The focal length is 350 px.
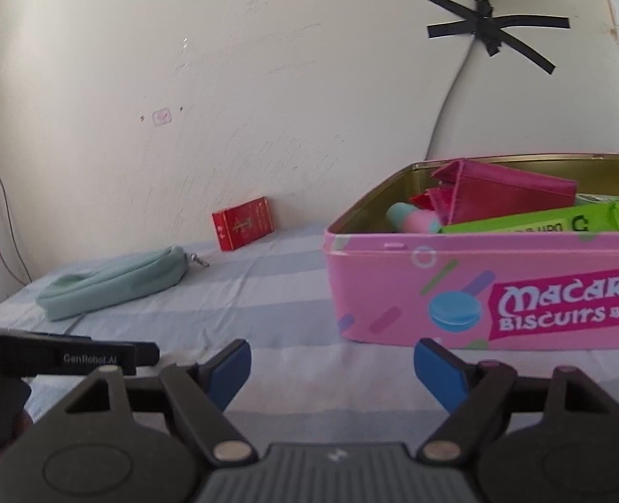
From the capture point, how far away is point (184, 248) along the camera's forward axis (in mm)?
540

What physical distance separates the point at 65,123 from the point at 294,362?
24.62 inches

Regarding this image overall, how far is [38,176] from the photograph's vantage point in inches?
22.35

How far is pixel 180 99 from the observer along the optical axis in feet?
1.558

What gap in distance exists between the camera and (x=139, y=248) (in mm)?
585

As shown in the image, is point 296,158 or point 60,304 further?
point 296,158

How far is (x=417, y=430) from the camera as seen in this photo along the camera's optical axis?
0.139 metres

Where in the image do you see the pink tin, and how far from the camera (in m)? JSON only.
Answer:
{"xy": [519, 288], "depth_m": 0.151}

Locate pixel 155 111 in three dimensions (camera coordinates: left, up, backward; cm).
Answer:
(24.3, 21.8, -48.7)

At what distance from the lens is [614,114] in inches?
14.30

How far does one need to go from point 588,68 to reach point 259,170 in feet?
1.726

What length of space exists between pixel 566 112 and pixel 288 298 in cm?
46.7

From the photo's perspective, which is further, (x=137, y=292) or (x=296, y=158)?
(x=296, y=158)

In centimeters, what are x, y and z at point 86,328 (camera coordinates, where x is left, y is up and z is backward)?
(23.9, -7.9, -31.7)

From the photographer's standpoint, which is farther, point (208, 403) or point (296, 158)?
point (296, 158)

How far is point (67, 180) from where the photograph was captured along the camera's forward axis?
22.01 inches

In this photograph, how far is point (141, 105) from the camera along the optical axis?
0.486m

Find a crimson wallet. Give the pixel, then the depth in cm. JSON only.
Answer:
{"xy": [505, 191], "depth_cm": 19.1}

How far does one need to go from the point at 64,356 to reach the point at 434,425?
0.199 m
